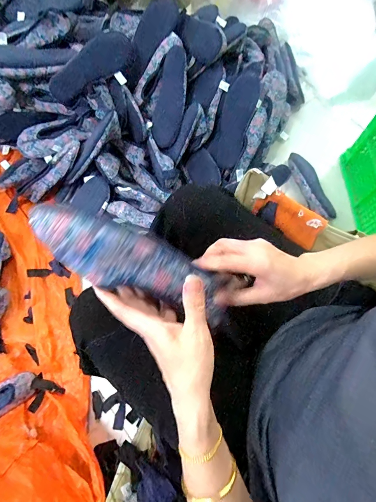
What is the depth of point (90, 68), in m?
0.847
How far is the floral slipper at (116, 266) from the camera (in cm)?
31.3
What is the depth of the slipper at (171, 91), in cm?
85.4
